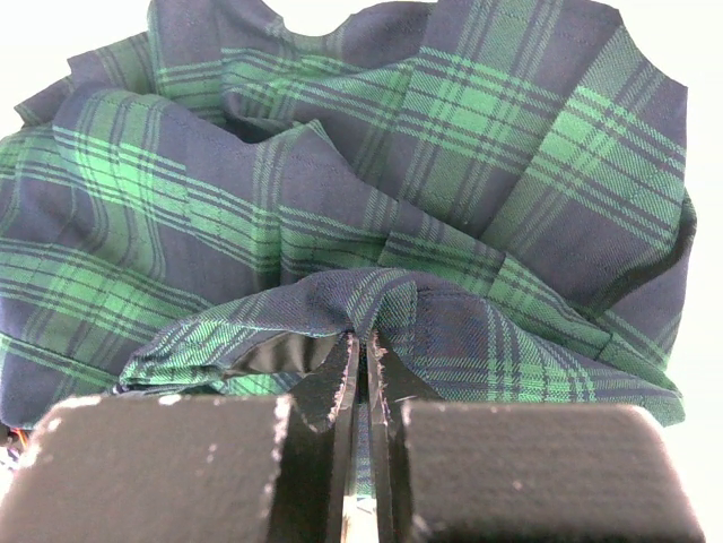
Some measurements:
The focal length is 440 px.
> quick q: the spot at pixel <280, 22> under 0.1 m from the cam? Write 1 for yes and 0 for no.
0
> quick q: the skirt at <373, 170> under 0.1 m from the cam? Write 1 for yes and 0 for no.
0
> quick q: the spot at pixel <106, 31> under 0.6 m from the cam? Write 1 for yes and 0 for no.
1
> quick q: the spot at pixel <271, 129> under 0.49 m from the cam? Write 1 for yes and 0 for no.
1
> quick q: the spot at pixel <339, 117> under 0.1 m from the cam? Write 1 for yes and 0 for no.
0
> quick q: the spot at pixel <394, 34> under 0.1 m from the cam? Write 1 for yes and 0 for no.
0
